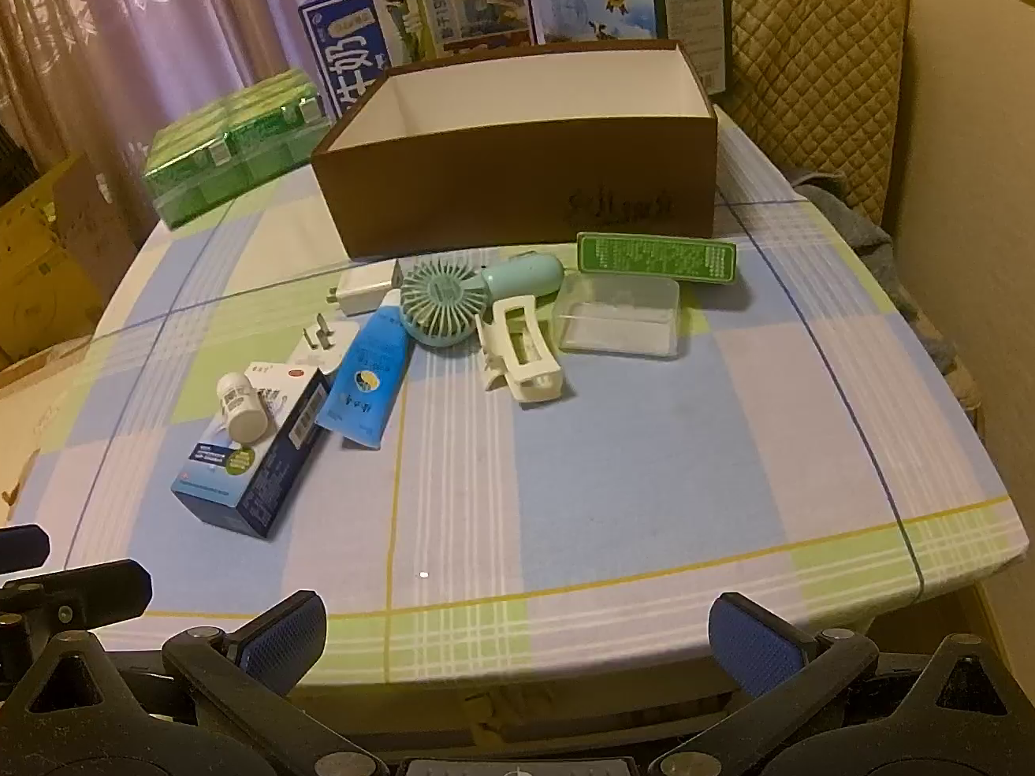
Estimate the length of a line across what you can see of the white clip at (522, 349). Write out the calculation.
Physical span ≈ 4.3 cm
Edge pixels: (481, 358), (546, 345)
Apparent span = √((546 − 481)² + (358 − 345)²) = 66 px
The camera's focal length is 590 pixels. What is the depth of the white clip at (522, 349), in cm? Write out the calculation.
Depth = focal length × physical span ÷ apparent span = 590 × 4.3 ÷ 66 = 38.4 cm
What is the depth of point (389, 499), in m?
0.360
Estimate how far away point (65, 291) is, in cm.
103.7
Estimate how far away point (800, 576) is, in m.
0.286
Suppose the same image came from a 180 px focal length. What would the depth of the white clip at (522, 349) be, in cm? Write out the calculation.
Depth = focal length × physical span ÷ apparent span = 180 × 4.3 ÷ 66 = 11.7 cm
